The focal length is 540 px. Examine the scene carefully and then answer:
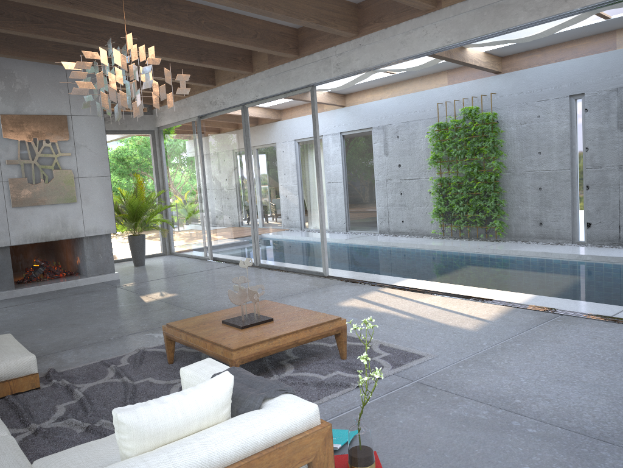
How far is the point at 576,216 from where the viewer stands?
9.13m

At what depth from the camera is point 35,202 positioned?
812cm

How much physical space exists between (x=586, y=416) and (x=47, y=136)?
797 centimetres

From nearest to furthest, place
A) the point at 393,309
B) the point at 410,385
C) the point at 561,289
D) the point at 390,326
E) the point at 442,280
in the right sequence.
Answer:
the point at 410,385 → the point at 390,326 → the point at 393,309 → the point at 561,289 → the point at 442,280

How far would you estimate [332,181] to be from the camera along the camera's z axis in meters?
13.7

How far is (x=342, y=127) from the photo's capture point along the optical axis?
13.2 m

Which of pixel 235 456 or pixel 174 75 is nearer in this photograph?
pixel 235 456

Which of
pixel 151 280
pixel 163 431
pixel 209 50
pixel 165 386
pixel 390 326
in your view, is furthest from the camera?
pixel 151 280

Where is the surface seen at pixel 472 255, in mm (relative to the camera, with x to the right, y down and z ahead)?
(2760, 360, 9254)

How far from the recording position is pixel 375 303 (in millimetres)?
6064

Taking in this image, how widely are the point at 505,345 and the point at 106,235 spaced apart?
6839 millimetres

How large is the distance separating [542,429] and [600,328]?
206cm

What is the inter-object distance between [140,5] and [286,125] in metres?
2.79

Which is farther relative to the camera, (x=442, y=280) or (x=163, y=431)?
(x=442, y=280)

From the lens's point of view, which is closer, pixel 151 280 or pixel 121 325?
pixel 121 325

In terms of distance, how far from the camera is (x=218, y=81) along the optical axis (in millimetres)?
9235

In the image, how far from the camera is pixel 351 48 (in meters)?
6.73

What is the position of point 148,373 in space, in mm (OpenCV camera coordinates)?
(-1300, 1106, 4294)

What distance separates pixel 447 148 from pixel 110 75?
8350 mm

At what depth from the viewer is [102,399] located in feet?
12.5

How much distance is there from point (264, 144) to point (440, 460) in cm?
665

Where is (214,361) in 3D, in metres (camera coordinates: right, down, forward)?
(-0.52, 0.69, 2.91)

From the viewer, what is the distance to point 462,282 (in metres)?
7.14
